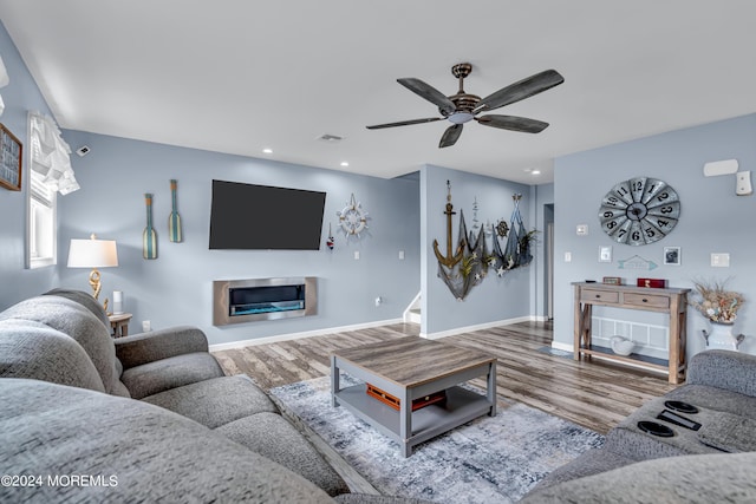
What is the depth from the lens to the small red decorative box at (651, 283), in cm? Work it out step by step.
Edges: (636, 282), (667, 284)
Actual span across the view ≈ 31.0 cm
Apparent span = √((667 − 636)² + (284 − 282)²) = 31 px
Focal length ≈ 370 px
Distance = focal length × actual span ÷ apparent span = 370 × 31.0 ÷ 31 = 370.0 cm
